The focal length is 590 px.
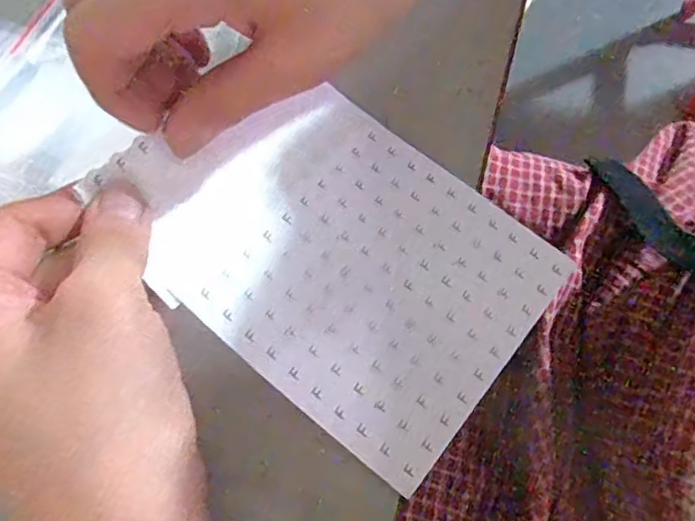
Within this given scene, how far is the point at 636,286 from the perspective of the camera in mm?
367

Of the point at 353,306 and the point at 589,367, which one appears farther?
the point at 589,367

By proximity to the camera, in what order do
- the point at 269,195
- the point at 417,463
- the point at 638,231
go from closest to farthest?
the point at 417,463, the point at 269,195, the point at 638,231

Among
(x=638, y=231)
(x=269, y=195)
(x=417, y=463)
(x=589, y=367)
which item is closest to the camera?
(x=417, y=463)

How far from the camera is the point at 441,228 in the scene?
10.43 inches

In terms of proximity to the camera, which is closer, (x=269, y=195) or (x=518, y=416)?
(x=269, y=195)

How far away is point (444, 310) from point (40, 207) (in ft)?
0.517

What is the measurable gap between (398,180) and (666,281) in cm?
20.7

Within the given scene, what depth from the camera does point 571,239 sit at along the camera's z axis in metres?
0.403

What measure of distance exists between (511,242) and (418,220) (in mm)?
43

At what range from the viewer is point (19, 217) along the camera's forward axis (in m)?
0.210

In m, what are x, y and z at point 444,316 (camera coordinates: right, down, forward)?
(0.042, 0.024, 0.253)

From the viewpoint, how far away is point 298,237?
0.846 ft

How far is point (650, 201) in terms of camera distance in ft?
1.340

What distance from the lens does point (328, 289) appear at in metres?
0.253

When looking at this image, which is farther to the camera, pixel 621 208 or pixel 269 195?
pixel 621 208

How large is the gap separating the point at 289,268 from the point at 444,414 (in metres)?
0.088

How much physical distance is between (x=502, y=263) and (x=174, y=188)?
0.465 feet

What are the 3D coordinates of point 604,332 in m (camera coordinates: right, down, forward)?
(0.160, 0.045, 0.359)

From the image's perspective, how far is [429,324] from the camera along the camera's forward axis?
0.252m

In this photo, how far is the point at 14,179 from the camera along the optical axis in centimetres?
28.5

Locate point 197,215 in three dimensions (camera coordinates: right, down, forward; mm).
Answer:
(-60, -18, 246)

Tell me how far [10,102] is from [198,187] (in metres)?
0.123
